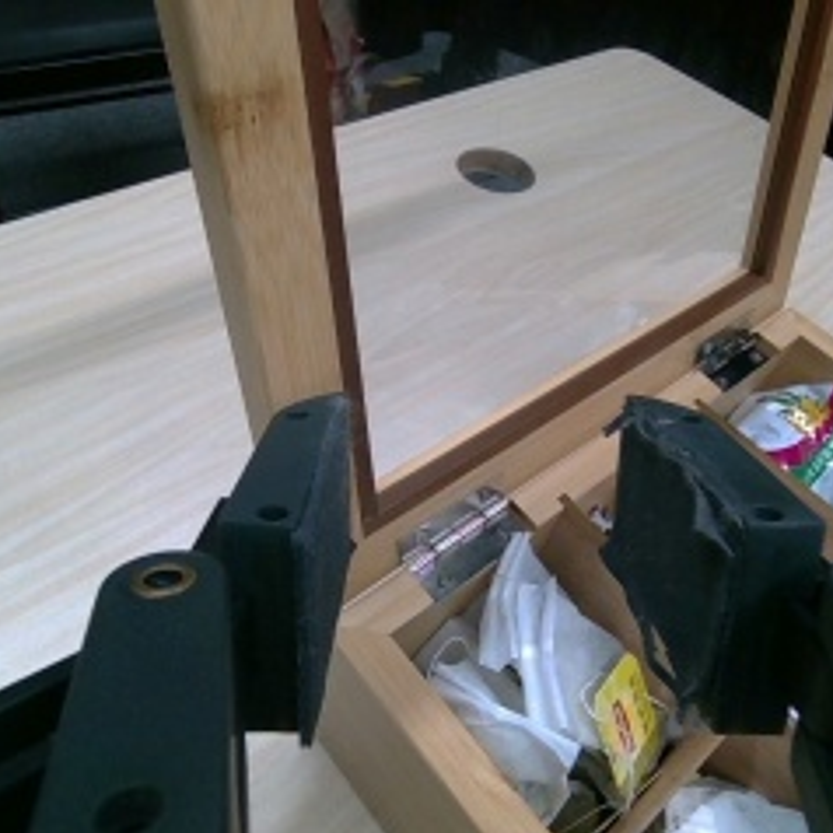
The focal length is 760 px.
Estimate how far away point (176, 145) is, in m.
1.48
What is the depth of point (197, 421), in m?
0.31
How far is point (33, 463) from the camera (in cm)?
28.7
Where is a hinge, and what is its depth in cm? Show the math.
Location: (456, 544)
Edge pixels: (441, 511), (481, 568)
Apparent size = √((481 − 441)² + (568 − 511)²) = 70 px
Physical size ≈ 1.9 cm
Depth = focal length × physical size / apparent size = 760 × 1.9 / 70 = 20.6 cm
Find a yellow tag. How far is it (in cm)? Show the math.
Location: (628, 719)
Edge pixels: (610, 672), (644, 775)
Apparent size = √((644 − 610)² + (775 − 672)²) = 108 px
Physical size ≈ 2.7 cm
Depth = focal length × physical size / apparent size = 760 × 2.7 / 108 = 19.0 cm
